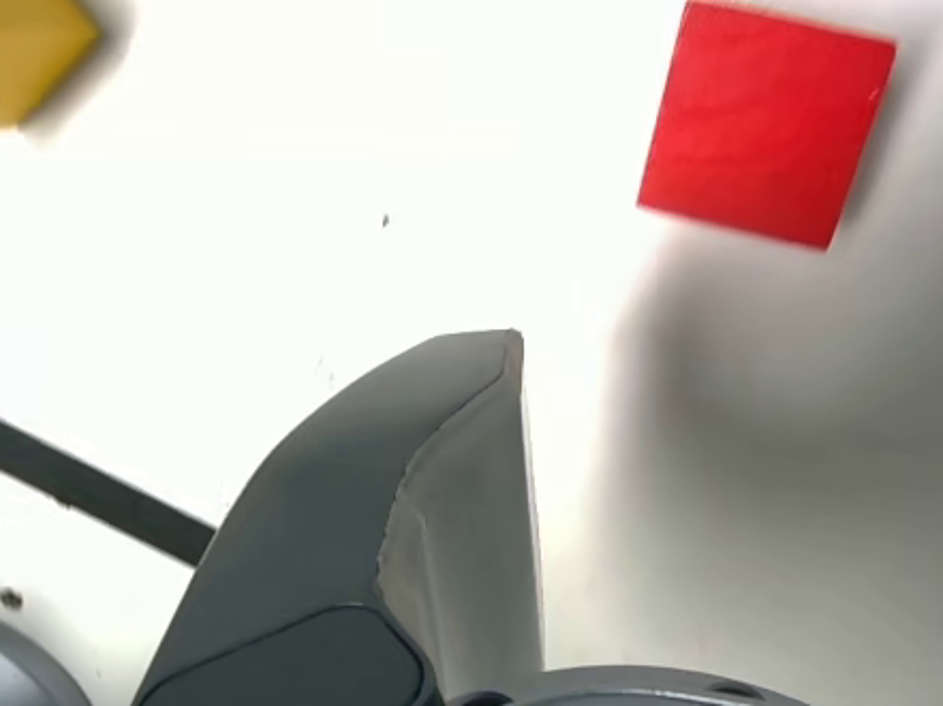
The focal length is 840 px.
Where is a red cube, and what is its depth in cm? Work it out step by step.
Position in the image: (768, 110)
Edge pixels: (740, 230), (792, 20)
Size in pixels = √((792 - 740)² + (230 - 20)²) = 216 px
Physical size ≈ 3.9 cm
Distance from the camera = focal length · physical size / size in pixels = 840 · 3.9 / 216 = 15.2 cm
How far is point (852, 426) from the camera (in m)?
0.220
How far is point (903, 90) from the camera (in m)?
0.188
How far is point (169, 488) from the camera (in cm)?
26.7
